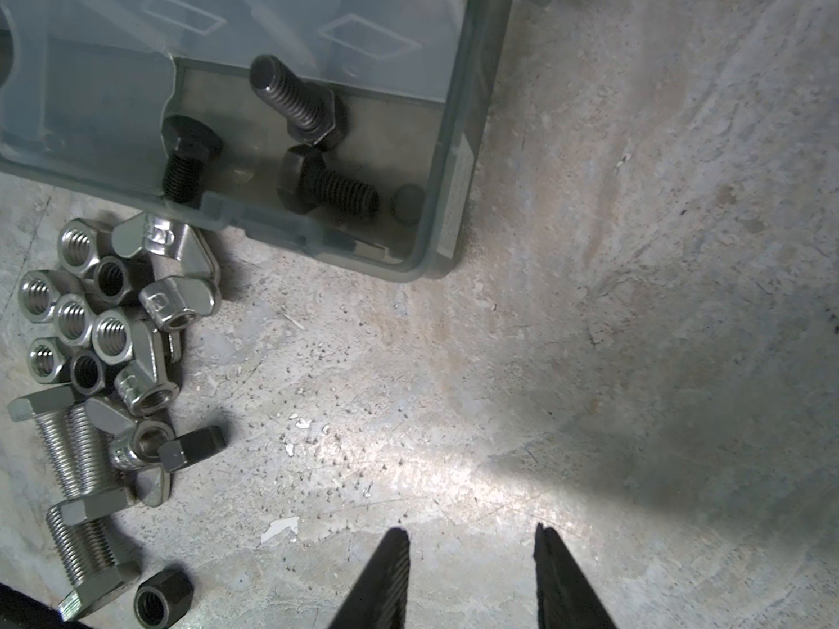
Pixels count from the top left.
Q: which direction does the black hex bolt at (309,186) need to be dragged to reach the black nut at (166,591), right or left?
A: left
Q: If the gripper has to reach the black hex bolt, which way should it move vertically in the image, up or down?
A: up
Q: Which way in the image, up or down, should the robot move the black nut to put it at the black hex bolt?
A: up
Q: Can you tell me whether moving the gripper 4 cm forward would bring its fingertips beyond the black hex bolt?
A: no
